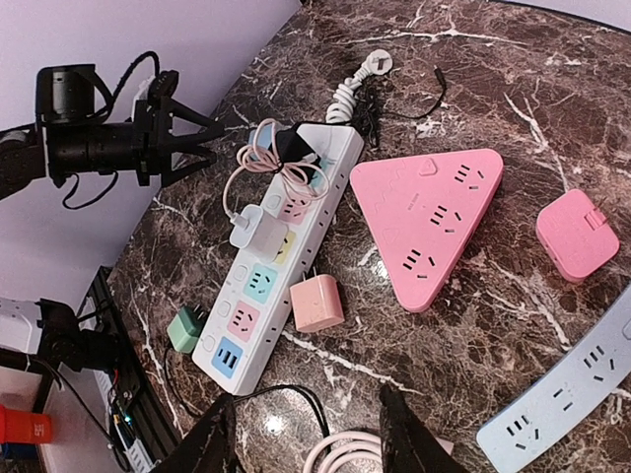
If the true camera distance of the power strip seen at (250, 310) were mistakenly recorded as the distance of the pink charger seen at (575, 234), would the recorded value for the pink charger be too high or too low?
Too high
Would pushing the white plug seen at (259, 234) toward the gripper mean moving it rightward in the camera's view?
Yes
To touch the pink charger and then the power strip, should the gripper travel to the left or right?
Left
Would shifting the white plug to the right, in the camera's view, reduce its clearance from the pink charger?
Yes
Does the pink charger fail to be nearer the lens than the power strip?
No
